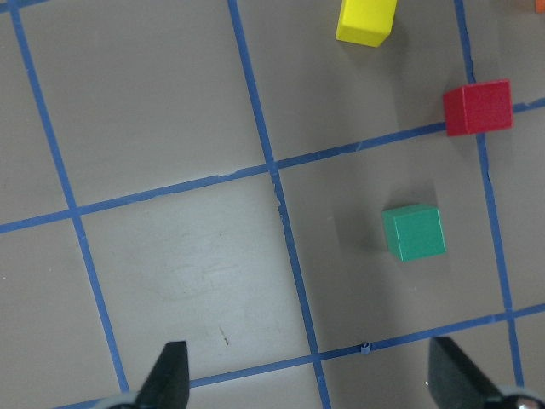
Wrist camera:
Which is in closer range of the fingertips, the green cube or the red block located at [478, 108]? the green cube
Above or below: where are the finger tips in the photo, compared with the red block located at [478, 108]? below
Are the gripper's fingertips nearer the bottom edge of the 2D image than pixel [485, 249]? yes
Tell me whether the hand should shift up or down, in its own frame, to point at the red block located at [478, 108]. up
